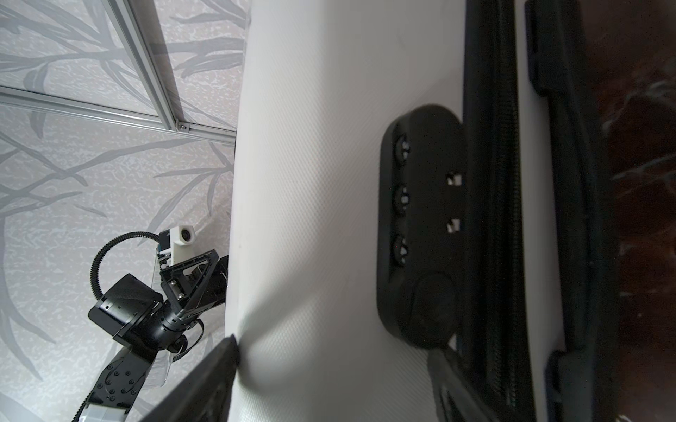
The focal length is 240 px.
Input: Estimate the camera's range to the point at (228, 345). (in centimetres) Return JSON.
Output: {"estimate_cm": 8.7}
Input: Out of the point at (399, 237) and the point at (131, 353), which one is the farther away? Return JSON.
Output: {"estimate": "point at (131, 353)"}
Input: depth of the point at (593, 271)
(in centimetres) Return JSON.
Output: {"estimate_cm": 9.9}
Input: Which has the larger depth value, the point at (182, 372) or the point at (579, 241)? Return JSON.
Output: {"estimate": "point at (182, 372)"}
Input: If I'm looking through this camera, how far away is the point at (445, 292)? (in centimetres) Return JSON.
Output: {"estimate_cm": 8.2}
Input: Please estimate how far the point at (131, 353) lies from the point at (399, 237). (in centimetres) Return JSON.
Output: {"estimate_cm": 46.0}
